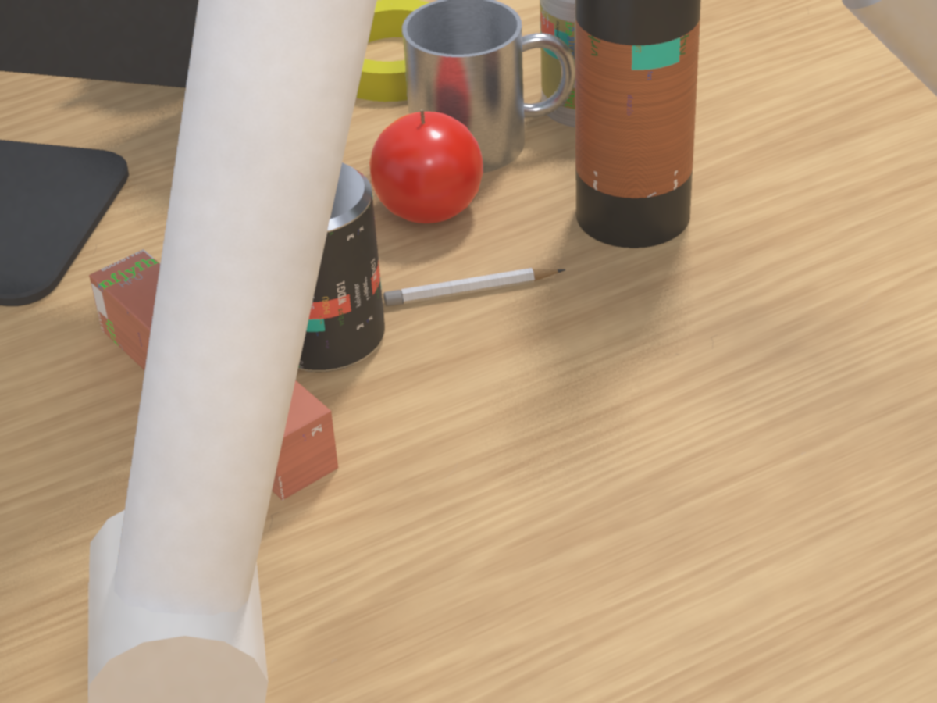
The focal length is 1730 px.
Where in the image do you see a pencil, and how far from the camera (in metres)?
(466, 286), 1.086 metres

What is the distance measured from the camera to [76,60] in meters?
1.063

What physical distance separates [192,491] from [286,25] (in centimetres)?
18.9

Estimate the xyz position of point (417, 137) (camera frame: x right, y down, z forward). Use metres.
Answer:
(-0.033, -0.138, 1.109)

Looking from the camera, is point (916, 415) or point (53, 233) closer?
point (916, 415)

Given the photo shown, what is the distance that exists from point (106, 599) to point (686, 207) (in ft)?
1.862

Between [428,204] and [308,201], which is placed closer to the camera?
[308,201]

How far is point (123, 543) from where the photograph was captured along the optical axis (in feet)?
2.138

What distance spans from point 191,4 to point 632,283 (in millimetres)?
321

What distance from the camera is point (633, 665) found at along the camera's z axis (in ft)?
2.822

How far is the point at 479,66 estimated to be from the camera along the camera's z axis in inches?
44.83

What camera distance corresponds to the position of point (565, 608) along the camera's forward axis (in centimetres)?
89.0

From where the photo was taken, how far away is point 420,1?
133.3 cm

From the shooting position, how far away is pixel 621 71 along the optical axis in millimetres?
1038

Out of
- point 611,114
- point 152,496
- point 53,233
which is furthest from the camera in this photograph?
point 53,233

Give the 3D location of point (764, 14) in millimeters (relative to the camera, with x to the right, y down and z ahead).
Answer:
(230, -262, 1343)

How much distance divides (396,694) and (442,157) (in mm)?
388

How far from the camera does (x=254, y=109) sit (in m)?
0.520
